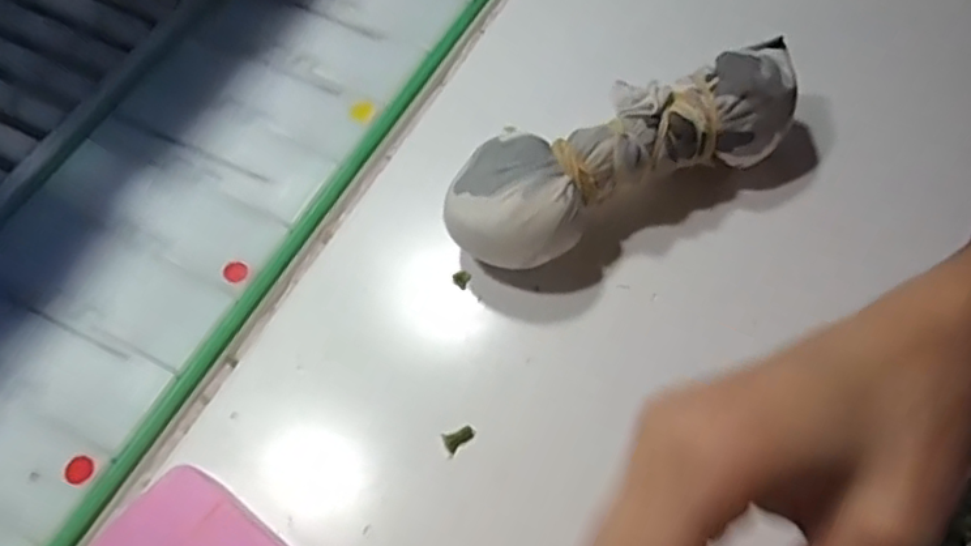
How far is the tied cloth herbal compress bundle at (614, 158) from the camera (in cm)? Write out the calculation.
Opposite edges: (446, 231), (796, 76)
Physical span ~ 16.4 cm
Span in the image = sqrt((796 - 446)**2 + (231 - 76)**2) = 383 px
Focal length ~ 760 px
Depth = focal length * physical span / span in the image = 760 * 16.4 / 383 = 32.5 cm
